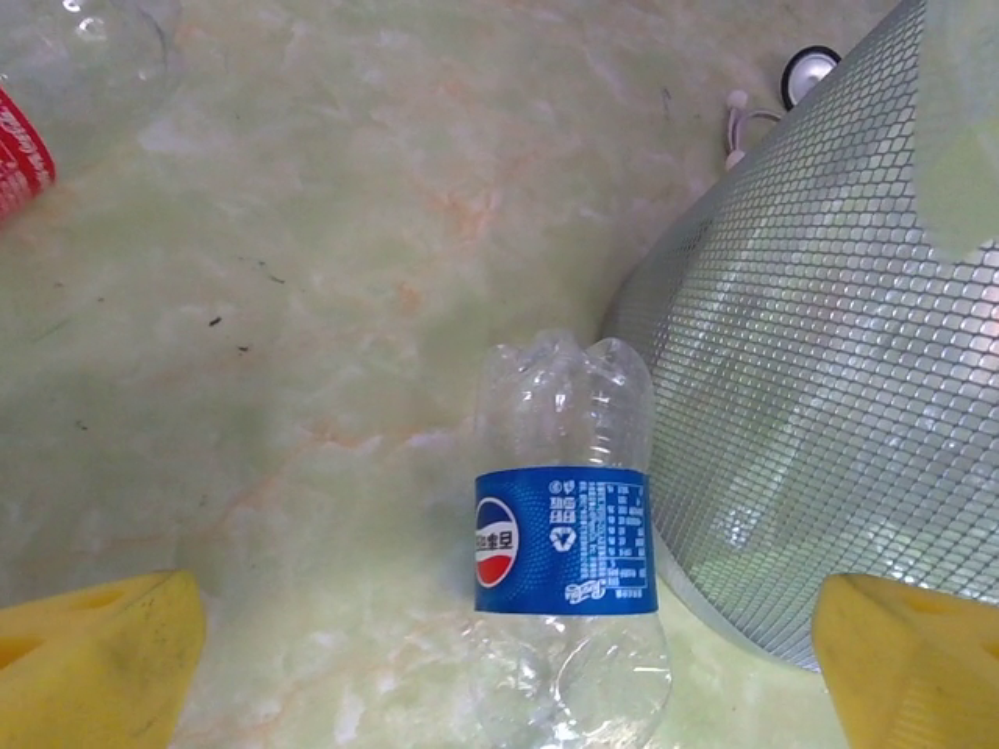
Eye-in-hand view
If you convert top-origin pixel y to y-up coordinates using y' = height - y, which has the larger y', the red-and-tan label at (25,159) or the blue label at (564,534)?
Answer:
the red-and-tan label
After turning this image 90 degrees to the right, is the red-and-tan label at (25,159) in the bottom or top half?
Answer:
top
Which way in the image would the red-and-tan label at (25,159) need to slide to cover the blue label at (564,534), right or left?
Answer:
right
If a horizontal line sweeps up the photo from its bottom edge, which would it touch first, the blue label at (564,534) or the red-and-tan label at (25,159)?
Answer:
the blue label
